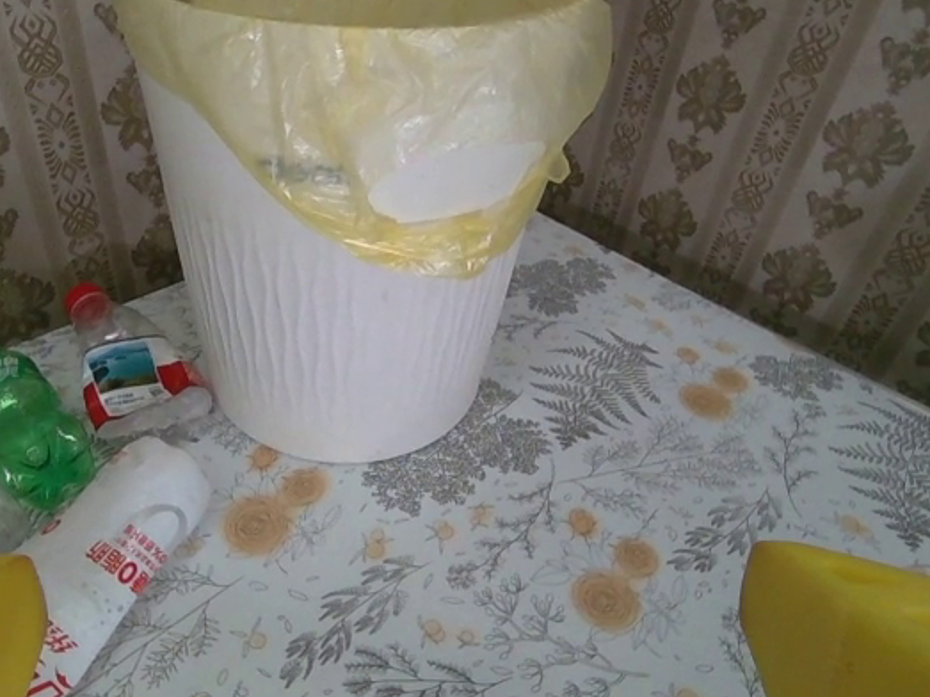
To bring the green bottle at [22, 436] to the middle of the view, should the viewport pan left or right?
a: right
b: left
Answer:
b
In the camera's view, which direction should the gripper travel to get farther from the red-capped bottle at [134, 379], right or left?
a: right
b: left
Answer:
a
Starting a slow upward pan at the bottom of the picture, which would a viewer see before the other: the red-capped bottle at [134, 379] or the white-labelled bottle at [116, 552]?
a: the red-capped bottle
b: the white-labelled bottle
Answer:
b
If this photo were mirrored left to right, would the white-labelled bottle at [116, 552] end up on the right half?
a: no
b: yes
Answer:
b
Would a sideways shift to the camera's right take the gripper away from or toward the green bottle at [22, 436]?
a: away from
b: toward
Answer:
a
